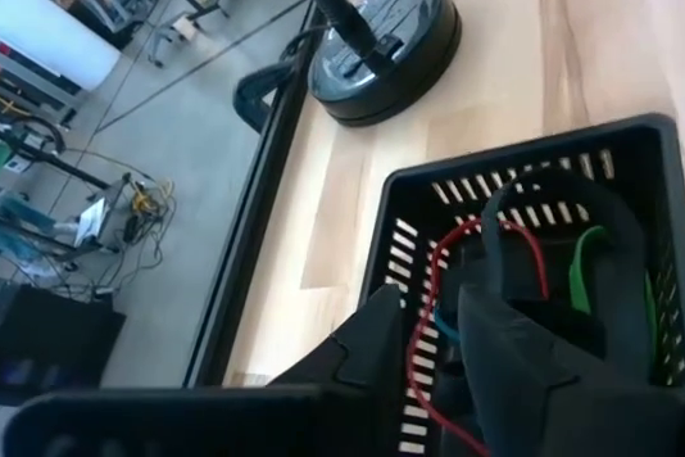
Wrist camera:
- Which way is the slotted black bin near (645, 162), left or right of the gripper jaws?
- right
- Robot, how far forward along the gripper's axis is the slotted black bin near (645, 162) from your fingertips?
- approximately 4.5 centimeters
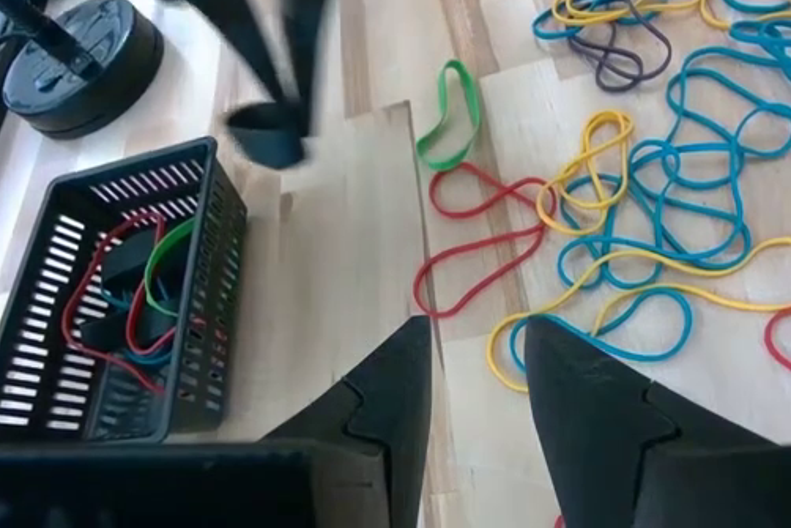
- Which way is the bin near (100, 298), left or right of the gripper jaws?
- left
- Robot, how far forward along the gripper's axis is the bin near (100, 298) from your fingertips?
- approximately 17.0 centimeters
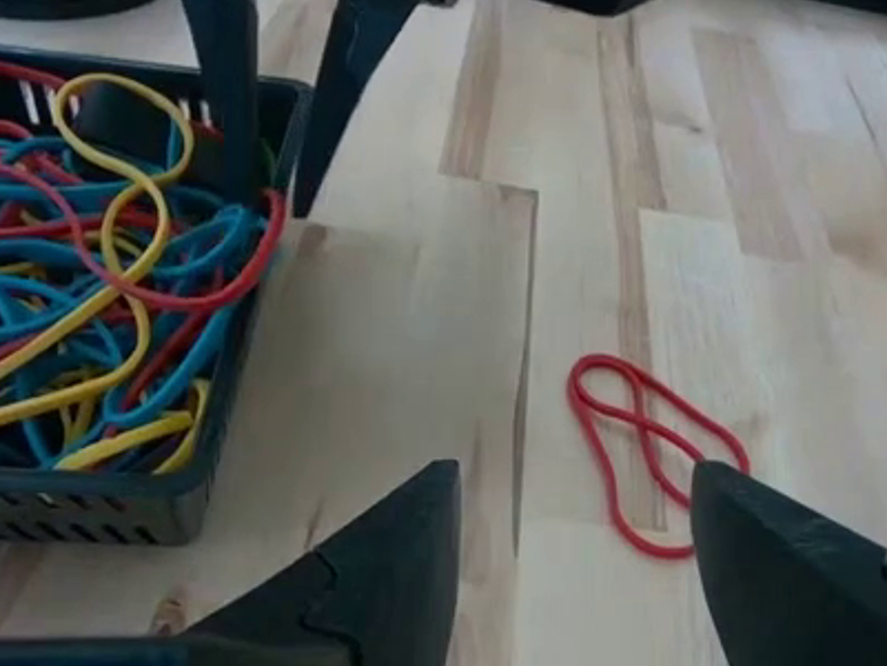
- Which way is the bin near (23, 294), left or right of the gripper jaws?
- left
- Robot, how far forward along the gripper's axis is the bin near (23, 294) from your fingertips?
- approximately 6.3 centimeters
